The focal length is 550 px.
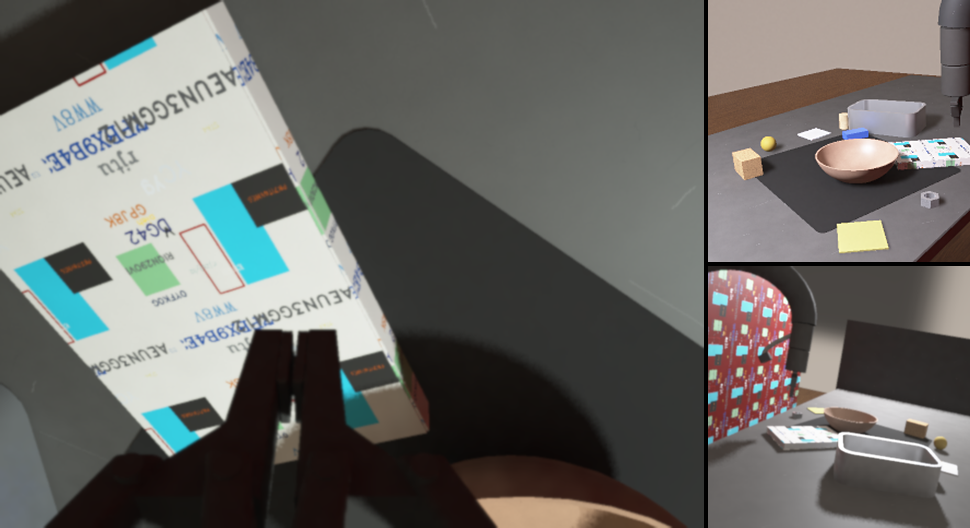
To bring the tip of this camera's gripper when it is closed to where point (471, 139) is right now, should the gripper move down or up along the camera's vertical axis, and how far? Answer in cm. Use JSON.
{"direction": "up", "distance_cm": 6.3}

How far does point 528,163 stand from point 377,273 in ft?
0.239

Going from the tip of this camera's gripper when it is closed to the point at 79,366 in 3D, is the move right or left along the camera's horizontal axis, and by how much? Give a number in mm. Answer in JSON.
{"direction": "left", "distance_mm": 126}

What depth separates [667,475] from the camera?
0.278 meters

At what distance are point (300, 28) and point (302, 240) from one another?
72mm

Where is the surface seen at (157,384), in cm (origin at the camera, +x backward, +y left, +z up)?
(-25.4, 9.0, -5.5)

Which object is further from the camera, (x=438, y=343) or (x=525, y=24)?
(x=438, y=343)

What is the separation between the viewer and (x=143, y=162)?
0.193 meters

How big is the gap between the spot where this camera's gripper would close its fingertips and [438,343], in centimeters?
13.8

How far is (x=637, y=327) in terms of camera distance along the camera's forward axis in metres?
0.230

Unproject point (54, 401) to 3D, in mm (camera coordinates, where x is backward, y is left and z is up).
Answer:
(-298, 160, -74)

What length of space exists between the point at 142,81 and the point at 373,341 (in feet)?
0.418

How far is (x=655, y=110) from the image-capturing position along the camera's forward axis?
18.3cm

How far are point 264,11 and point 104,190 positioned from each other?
8.5 centimetres

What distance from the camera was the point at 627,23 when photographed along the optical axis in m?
0.170

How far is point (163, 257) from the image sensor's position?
214 mm

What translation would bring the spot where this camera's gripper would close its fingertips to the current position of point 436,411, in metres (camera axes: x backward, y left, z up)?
(-0.151, -0.053, -0.054)

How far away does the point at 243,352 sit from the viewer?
0.238 metres

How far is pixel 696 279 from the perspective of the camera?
0.216 m

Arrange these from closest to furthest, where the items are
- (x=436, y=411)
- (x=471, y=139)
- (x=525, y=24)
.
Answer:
(x=525, y=24) → (x=471, y=139) → (x=436, y=411)

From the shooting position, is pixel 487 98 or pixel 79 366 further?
pixel 79 366

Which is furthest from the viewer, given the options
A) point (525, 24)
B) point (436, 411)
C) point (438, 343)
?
point (436, 411)

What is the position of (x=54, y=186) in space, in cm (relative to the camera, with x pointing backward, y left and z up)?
(-20.2, 10.8, 2.8)

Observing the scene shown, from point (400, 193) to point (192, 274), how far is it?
0.087 meters

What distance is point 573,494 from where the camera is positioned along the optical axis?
215 mm

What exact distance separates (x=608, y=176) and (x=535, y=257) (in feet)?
0.131
